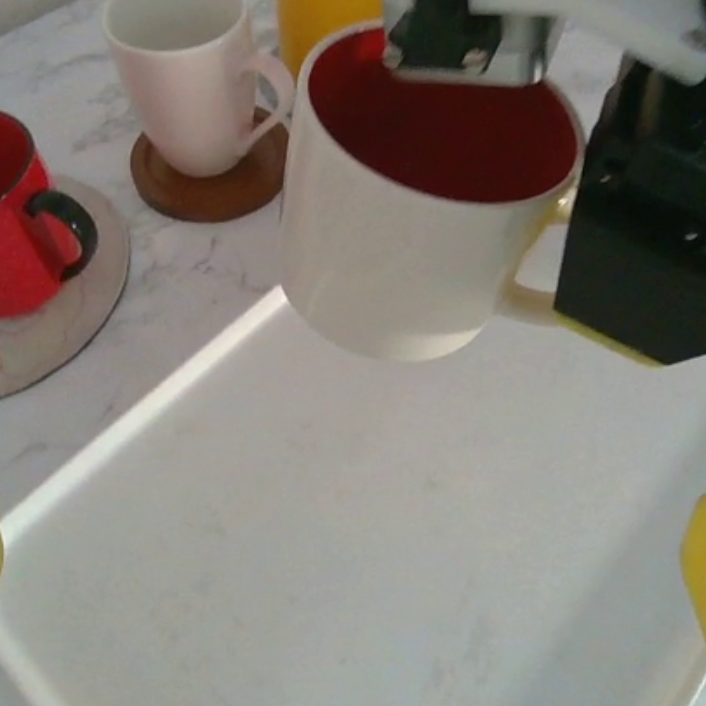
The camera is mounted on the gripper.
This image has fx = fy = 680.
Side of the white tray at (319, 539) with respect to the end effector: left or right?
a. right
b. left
b.
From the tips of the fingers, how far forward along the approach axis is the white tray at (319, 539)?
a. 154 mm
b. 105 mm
a.
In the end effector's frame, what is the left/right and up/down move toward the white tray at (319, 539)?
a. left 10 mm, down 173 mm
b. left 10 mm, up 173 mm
a.
